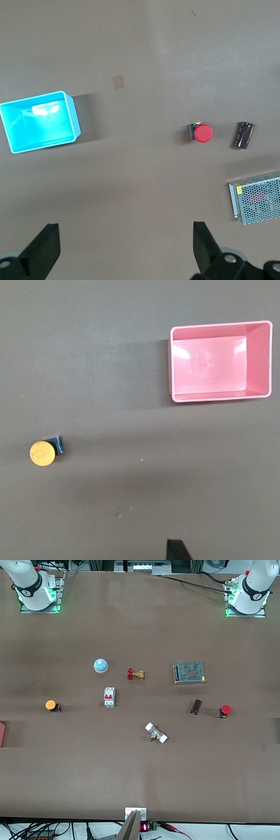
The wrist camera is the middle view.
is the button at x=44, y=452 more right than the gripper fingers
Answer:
No.
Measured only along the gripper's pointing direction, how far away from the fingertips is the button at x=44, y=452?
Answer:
12.4 inches.
